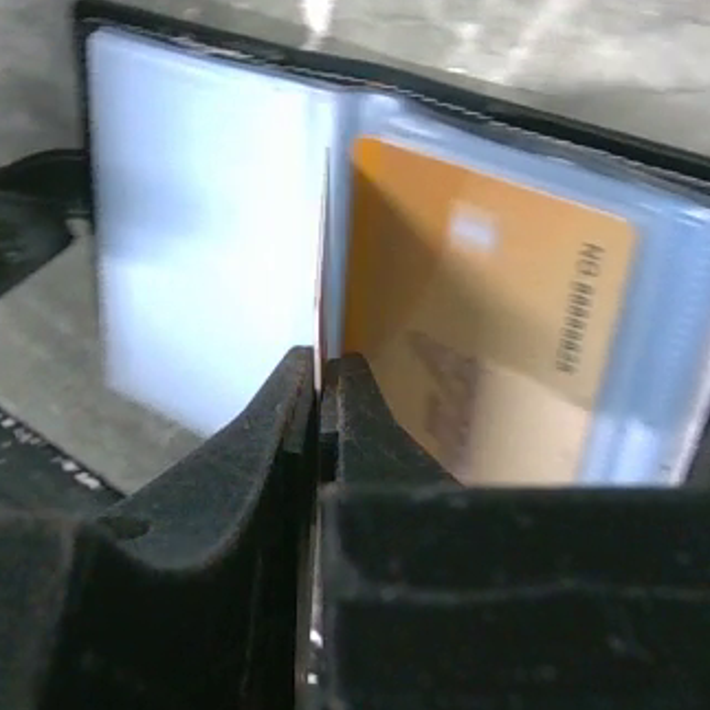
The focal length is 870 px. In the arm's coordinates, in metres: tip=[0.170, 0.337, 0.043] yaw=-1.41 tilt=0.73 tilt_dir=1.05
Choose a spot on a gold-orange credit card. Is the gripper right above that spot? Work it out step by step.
Gold-orange credit card: at (484, 280)
Spot straight below the gripper: (402, 318)
Gap right in the image ≈ 0.016 m
Gap up in the image ≈ 0.012 m
Image right, in the arm's axes = (cos(yaw), sin(yaw)) = (cos(-1.41), sin(-1.41)) = (0.160, -0.987)
Image up, in the arm's axes = (-sin(yaw), cos(yaw)) = (0.987, 0.160)
Move = gap right × image right + gap up × image up = 0.016 × (0.160, -0.987) + 0.012 × (0.987, 0.160) = (0.014, -0.014) m
Goal = tip + move = (0.170, 0.337) + (0.014, -0.014) = (0.184, 0.323) m
Length of the move = √(0.014² + (-0.014)²) = 0.01980 m
Lined up (within 0.02 m)? 0.01980 < 0.02, so yes
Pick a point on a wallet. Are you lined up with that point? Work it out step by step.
Wallet: at (572, 302)
Spot straight below the gripper: (402, 318)
Gap right in the image ≈ 0.032 m
Gap up in the image ≈ 0.012 m
Image right, in the arm's axes = (cos(yaw), sin(yaw)) = (cos(-1.41), sin(-1.41)) = (0.160, -0.987)
Image up, in the arm's axes = (-sin(yaw), cos(yaw)) = (0.987, 0.160)
Move = gap right × image right + gap up × image up = 0.032 × (0.160, -0.987) + 0.012 × (0.987, 0.160) = (0.017, -0.030) m
Goal = tip + move = (0.170, 0.337) + (0.017, -0.030) = (0.187, 0.307) m
Length of the move = √(0.017² + (-0.030)²) = 0.034 m
Lined up (within 0.02 m)? 0.034 ≥ 0.02, so no
